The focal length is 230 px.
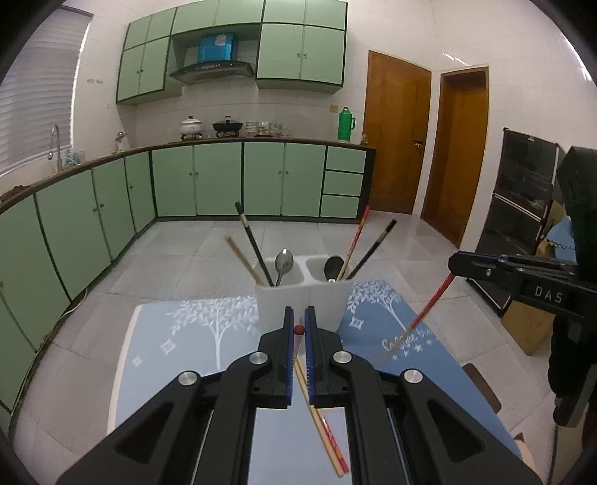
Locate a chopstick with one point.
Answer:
(299, 329)

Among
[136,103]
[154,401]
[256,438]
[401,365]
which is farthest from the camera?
[136,103]

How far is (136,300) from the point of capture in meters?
1.046

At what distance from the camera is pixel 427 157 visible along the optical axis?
234.6 cm

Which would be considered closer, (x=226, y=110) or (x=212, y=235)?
(x=212, y=235)

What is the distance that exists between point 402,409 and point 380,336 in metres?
0.363

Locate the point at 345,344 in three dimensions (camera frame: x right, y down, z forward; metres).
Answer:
(0.080, 0.154, 0.362)

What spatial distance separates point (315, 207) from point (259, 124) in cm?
94.7

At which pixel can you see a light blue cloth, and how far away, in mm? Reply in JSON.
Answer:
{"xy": [179, 358], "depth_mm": 301}

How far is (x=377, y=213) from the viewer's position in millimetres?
2588

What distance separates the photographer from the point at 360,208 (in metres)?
2.141

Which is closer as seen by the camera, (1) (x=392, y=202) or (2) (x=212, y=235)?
(2) (x=212, y=235)

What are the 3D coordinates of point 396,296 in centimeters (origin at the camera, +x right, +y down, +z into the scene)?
(22.3, 9.8, 48.3)

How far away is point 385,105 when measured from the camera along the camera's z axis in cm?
207.0

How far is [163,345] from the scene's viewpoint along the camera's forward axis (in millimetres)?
316

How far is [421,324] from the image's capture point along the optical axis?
0.404m

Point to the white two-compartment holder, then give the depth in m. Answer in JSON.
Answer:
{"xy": [304, 299], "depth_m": 0.322}

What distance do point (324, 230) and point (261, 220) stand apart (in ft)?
1.976

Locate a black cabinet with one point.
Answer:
(522, 209)

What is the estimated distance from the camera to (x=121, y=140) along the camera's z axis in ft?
5.232

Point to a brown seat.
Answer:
(481, 384)

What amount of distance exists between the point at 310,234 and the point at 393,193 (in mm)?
1422
